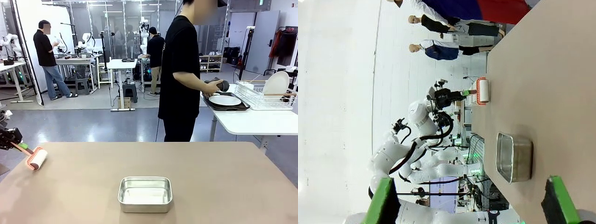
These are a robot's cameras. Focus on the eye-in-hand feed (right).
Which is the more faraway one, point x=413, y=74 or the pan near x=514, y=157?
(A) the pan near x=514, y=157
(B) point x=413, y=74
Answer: B
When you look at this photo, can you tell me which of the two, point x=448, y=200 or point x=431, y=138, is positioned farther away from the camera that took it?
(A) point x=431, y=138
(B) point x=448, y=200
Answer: B
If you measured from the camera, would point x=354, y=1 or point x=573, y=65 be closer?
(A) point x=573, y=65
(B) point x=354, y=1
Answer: A
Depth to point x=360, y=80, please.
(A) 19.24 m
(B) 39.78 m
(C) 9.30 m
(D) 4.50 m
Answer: D
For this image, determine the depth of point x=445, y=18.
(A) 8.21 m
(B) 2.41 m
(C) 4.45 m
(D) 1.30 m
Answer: B
